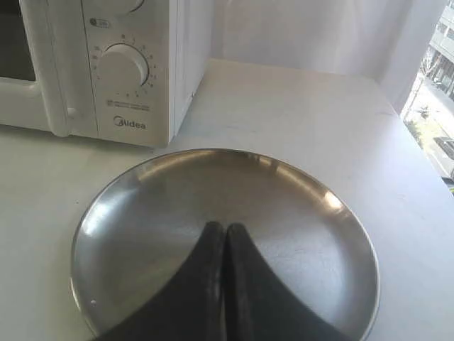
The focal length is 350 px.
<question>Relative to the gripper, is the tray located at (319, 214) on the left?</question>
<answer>No.</answer>
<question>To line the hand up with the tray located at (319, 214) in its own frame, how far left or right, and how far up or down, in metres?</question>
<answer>Move 0.095 metres to the right and 0.104 metres down.</answer>
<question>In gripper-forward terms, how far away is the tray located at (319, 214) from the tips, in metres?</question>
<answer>It's 0.208 metres.</answer>
